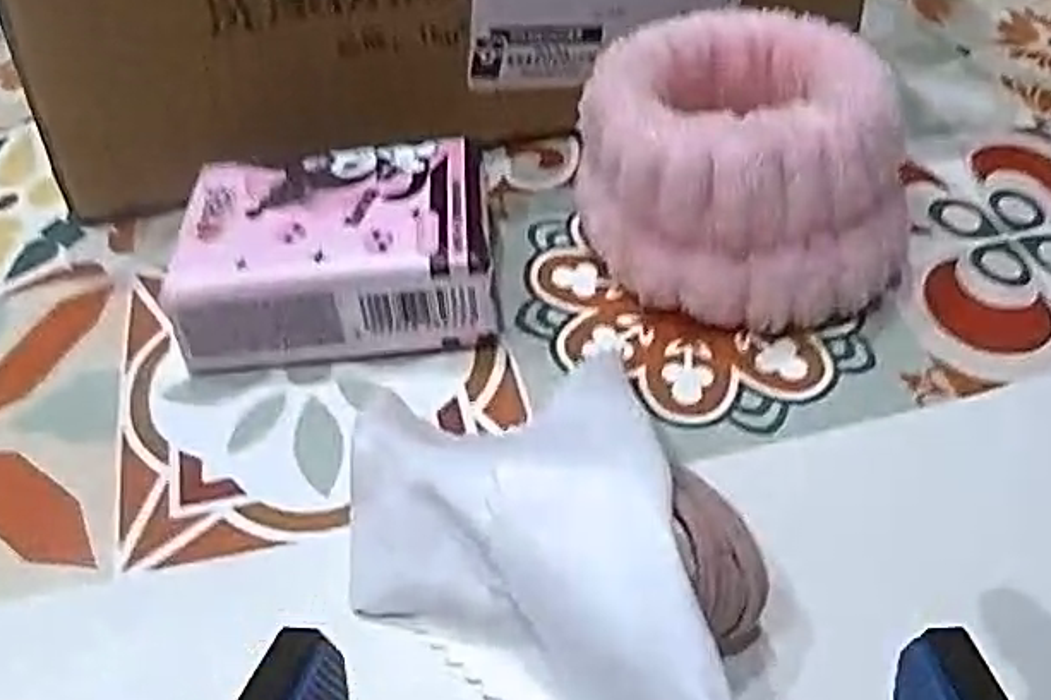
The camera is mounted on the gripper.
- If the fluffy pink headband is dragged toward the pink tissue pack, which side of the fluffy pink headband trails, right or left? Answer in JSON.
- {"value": "right"}
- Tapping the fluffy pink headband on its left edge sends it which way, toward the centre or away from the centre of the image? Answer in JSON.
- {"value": "away from the centre"}
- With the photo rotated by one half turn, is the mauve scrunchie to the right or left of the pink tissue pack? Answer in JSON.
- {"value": "left"}
